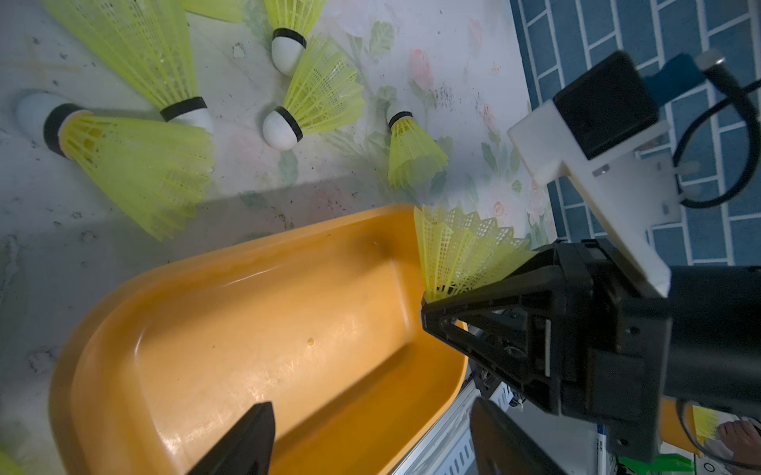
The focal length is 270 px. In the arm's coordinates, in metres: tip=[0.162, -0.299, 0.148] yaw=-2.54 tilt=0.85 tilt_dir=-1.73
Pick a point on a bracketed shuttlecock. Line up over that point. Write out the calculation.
Bracketed shuttlecock: pixel (471, 253)
Where the gripper would land: (263, 340)
Offset right in the picture ≈ 0.086 m
Offset up in the picture ≈ 0.056 m
Picture right, in the arm's axes = (cos(yaw), sin(yaw)) = (cos(-2.54), sin(-2.54)) = (-0.824, -0.566)
Picture up, in the arm's axes = (-sin(yaw), cos(yaw)) = (0.566, -0.824)
Move = offset right · picture right + offset up · picture up = 0.086 · (-0.824, -0.566) + 0.056 · (0.566, -0.824) = (-0.039, -0.095) m
New position = tip + move = (0.162, -0.299) + (-0.039, -0.095) = (0.123, -0.394) m
Distance to move = √((-0.039)² + (-0.095)²) = 0.103 m
Lined up already (within 0.02 m)? 0.103 ≥ 0.02, so no
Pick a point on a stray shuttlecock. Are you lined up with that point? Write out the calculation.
Stray shuttlecock: pixel (136, 35)
Where the gripper would land: (263, 340)
Offset right in the picture ≈ -0.080 m
Offset up in the picture ≈ 0.161 m
Picture right, in the arm's axes = (cos(yaw), sin(yaw)) = (cos(-2.54), sin(-2.54)) = (-0.824, -0.566)
Picture up, in the arm's axes = (-sin(yaw), cos(yaw)) = (0.566, -0.824)
Move = offset right · picture right + offset up · picture up = -0.080 · (-0.824, -0.566) + 0.161 · (0.566, -0.824) = (0.157, -0.087) m
New position = tip + move = (0.162, -0.299) + (0.157, -0.087) = (0.319, -0.386) m
Distance to move = √(0.157² + (-0.087)²) = 0.179 m
Lined up (within 0.02 m)? 0.179 ≥ 0.02, so no
